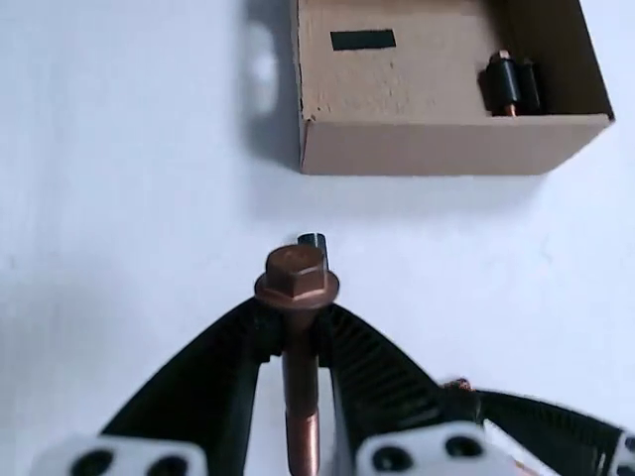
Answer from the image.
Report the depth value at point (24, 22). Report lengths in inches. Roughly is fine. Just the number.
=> 14
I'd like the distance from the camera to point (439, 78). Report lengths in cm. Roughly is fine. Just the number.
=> 35
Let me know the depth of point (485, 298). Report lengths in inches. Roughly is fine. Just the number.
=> 12
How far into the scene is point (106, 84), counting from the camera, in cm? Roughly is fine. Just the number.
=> 33
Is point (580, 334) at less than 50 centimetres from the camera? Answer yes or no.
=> Yes
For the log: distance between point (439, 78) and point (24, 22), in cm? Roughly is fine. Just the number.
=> 33
